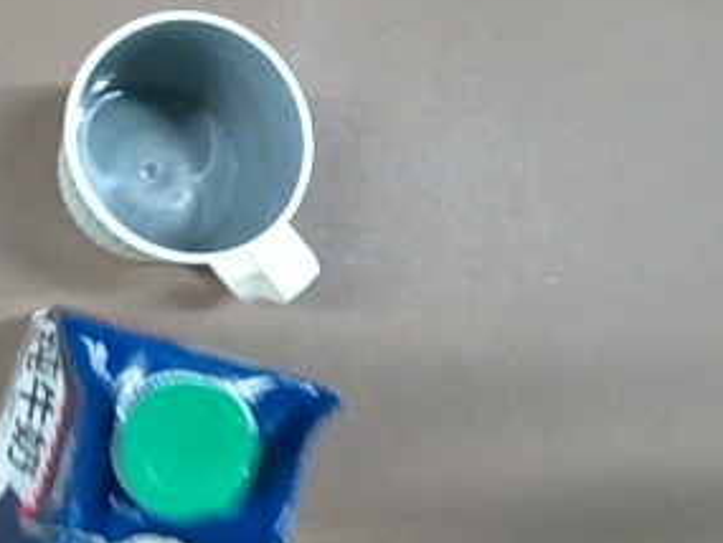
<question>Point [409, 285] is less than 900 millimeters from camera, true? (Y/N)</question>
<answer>Y</answer>
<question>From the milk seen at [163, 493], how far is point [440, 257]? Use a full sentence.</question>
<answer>Point [440, 257] lies at a distance from the milk seen at [163, 493] of about 271 millimeters.</answer>
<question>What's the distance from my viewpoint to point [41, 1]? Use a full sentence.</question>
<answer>From the look of it, point [41, 1] is 398 millimeters from the camera.</answer>
